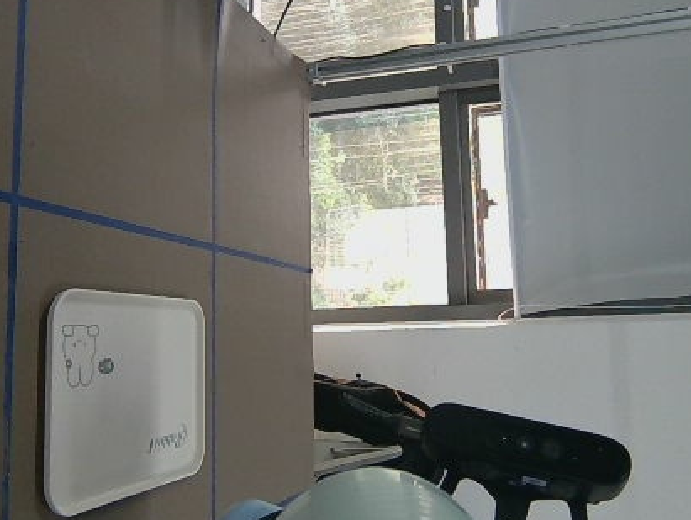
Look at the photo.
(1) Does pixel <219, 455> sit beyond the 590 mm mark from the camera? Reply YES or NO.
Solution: YES
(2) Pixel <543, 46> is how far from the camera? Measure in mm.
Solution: 1360 mm
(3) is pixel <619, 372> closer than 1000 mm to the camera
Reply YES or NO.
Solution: NO
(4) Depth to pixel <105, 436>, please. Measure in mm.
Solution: 837 mm
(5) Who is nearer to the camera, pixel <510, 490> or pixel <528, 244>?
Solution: pixel <510, 490>
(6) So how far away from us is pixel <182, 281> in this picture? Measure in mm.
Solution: 1016 mm
